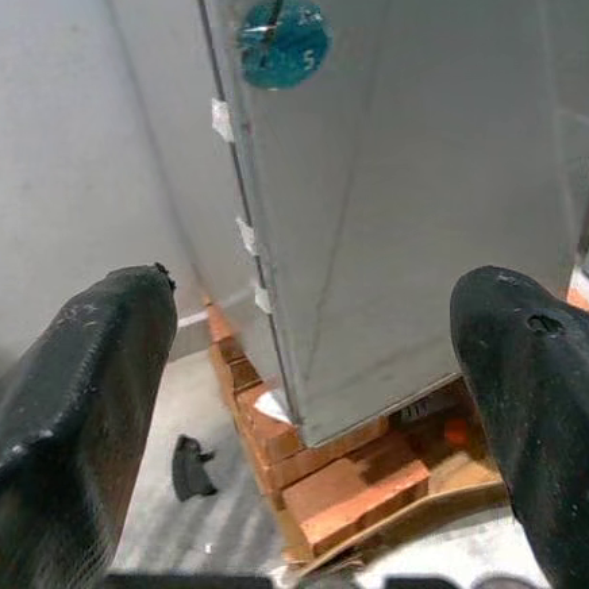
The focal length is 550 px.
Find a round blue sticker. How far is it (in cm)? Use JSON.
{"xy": [285, 41], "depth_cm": 40.3}
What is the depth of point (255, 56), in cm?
40.0
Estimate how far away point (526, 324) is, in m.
0.08
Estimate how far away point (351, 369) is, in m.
0.64
